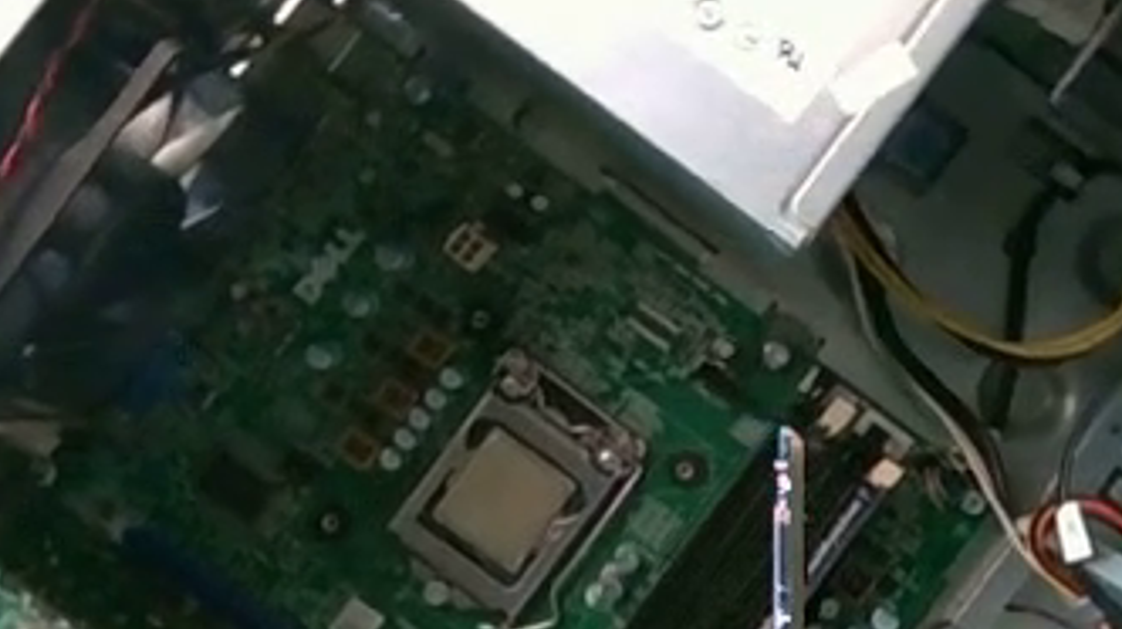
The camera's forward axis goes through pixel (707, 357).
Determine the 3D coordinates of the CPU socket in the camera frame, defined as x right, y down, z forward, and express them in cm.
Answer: (-5.0, 3.1, 39.0)
